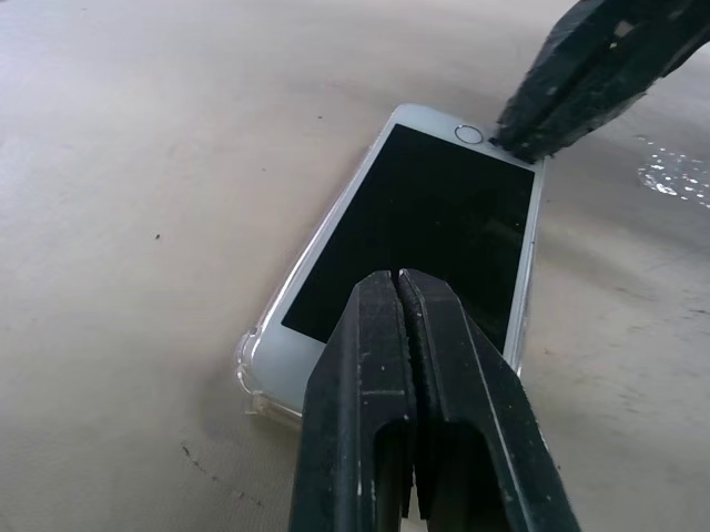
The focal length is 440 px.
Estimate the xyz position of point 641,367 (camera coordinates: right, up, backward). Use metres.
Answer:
(0.073, -0.026, -0.110)

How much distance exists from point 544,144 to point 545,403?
8.1 cm

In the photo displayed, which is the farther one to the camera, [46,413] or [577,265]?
[577,265]

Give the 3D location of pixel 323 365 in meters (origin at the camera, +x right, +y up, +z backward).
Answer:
(-0.005, -0.015, -0.067)

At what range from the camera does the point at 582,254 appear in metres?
0.132

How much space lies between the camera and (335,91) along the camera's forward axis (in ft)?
0.558

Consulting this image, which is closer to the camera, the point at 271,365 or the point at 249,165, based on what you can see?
the point at 271,365

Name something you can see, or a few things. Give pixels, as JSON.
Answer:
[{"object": "clear plastic phone case", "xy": [252, 372]}, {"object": "white smartphone", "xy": [417, 228]}]

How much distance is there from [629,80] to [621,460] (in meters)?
0.098

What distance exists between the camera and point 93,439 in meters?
0.087

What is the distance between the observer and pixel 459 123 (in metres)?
0.152

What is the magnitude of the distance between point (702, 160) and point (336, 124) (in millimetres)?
150

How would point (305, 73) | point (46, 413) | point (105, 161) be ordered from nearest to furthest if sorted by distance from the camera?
1. point (46, 413)
2. point (105, 161)
3. point (305, 73)

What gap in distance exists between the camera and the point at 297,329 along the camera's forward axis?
3.92 inches

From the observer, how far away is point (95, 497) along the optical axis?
0.081 metres

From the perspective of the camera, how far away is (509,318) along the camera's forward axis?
110 millimetres

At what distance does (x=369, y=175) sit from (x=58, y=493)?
0.106 meters

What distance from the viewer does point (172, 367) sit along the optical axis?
97mm
